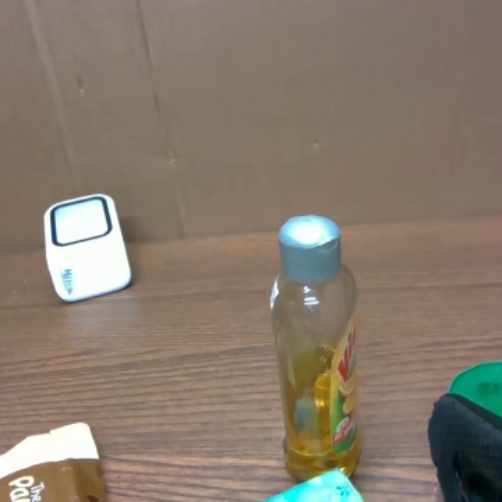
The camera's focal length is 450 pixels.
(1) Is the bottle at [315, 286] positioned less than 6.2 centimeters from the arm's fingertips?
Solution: No
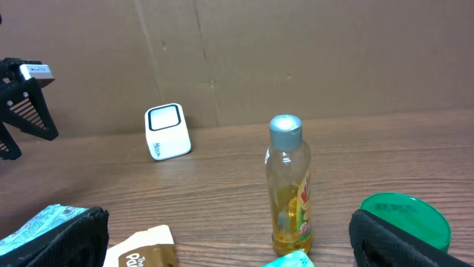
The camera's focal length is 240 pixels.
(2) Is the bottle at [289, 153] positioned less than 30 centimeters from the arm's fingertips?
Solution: Yes
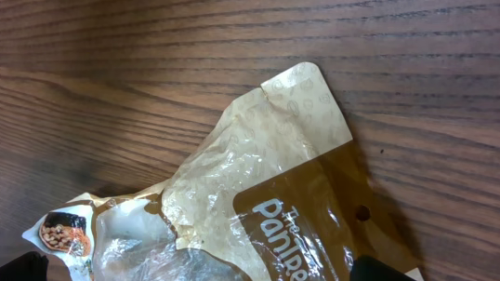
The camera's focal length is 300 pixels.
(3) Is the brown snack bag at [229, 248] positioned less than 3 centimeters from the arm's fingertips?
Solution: No
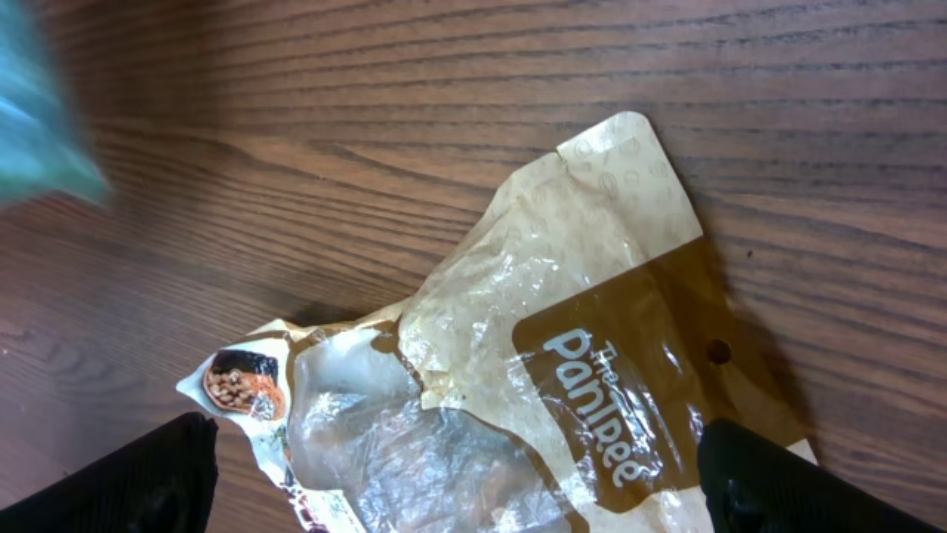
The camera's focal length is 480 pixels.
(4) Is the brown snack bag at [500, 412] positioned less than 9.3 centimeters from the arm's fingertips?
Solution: Yes
